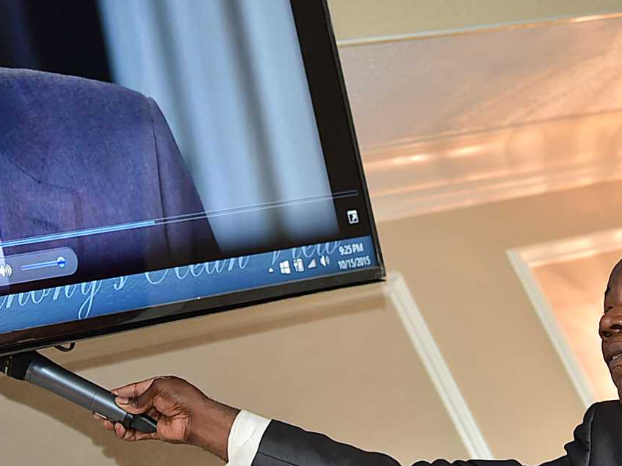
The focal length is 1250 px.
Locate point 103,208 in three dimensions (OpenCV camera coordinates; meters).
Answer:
(-0.31, -0.04, 1.89)

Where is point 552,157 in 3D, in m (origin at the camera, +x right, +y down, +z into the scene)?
(0.63, -0.20, 3.27)

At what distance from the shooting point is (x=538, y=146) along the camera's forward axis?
3.25 metres

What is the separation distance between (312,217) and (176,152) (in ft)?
0.79

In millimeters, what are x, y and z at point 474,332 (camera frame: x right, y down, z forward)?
(378, 230, 2905)

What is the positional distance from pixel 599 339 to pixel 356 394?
853 mm

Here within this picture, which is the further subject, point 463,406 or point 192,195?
point 463,406

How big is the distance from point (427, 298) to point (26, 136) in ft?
4.16

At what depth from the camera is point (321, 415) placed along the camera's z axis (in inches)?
100

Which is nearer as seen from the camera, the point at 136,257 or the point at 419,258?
the point at 136,257

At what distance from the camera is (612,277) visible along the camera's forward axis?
2058 mm

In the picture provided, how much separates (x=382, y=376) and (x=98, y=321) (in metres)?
0.96

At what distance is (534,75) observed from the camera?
292 cm

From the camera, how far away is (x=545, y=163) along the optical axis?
3.26m

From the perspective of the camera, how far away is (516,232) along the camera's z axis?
10.3 feet

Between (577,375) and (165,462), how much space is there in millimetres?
1100

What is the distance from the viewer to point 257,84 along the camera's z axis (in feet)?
6.69

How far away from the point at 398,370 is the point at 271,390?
0.33 metres

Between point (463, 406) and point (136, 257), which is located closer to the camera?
point (136, 257)

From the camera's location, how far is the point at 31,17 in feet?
6.24

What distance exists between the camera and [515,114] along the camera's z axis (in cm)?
315
